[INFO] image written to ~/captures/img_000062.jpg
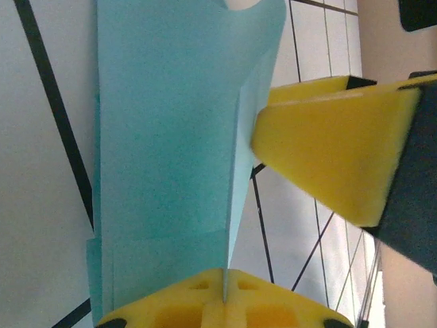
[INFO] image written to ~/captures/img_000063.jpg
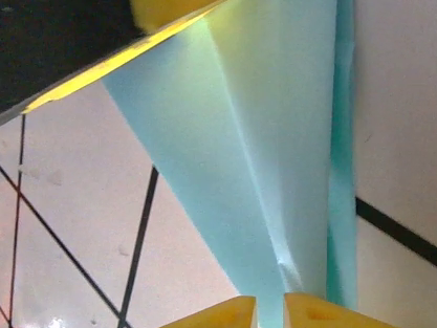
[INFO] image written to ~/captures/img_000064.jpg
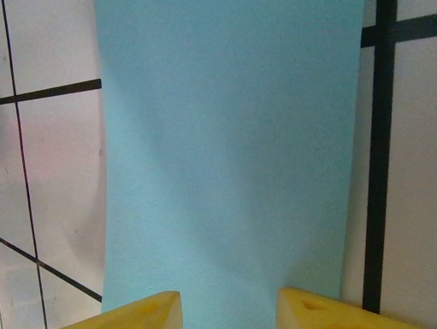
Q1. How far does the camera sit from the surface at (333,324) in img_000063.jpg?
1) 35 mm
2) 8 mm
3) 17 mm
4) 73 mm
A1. 4

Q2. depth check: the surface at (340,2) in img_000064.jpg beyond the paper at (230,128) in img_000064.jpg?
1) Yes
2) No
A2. 2

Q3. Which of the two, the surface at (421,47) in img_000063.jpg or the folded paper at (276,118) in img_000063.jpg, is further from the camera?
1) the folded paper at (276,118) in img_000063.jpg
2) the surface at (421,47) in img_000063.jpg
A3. 1

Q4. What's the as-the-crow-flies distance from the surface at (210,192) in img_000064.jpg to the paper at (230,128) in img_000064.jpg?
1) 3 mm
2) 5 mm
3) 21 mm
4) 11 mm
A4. 3

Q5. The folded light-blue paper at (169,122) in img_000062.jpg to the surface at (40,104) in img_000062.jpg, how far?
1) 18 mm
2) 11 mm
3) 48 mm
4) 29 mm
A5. 3

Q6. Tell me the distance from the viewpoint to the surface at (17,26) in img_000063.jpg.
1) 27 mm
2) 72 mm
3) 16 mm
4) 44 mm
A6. 2

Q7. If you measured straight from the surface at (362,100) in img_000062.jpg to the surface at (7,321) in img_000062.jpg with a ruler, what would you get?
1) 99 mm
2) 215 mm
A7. 1

